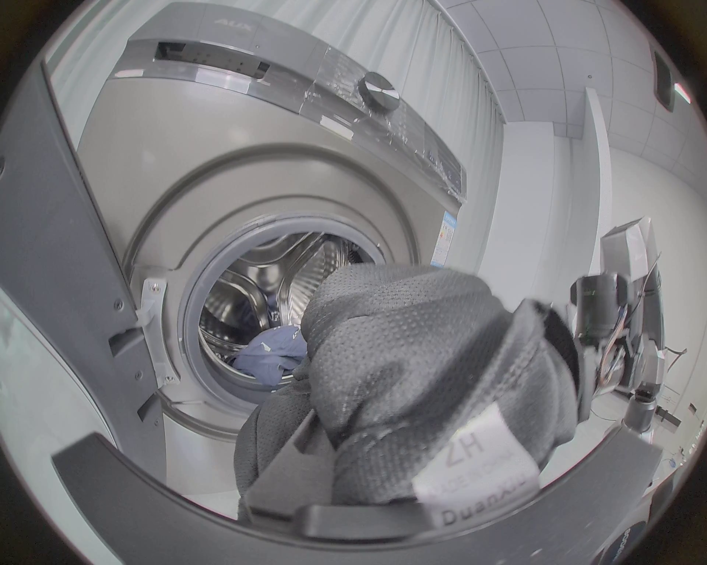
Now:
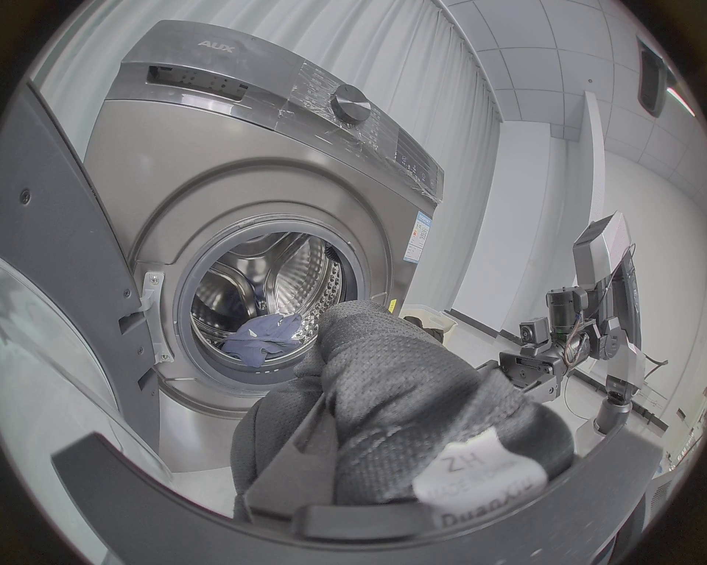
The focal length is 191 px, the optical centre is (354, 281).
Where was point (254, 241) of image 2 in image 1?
[267, 247]
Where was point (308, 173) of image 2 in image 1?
[335, 165]
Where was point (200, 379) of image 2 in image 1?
[210, 402]
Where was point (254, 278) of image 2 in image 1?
[267, 287]
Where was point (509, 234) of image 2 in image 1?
[518, 236]
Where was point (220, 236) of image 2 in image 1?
[234, 236]
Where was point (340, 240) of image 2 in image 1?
[368, 241]
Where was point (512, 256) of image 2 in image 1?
[523, 258]
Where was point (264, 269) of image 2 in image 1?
[277, 277]
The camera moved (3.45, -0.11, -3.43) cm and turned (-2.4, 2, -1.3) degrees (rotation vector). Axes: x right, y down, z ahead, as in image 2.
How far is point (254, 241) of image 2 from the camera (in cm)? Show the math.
Match in image 1: (267, 247)
Lens distortion: too large to triangulate
Depth ~ 47.1 cm
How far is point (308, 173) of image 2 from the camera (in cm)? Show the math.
Match in image 1: (335, 165)
Lens distortion: too large to triangulate
Depth ~ 22.9 cm
